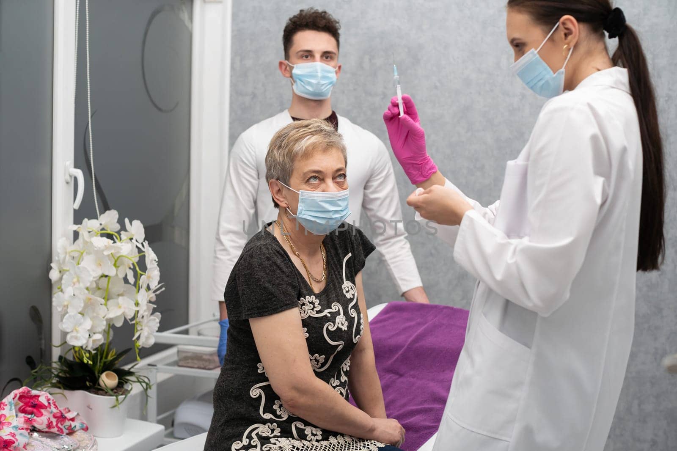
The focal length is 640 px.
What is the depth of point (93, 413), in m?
2.025
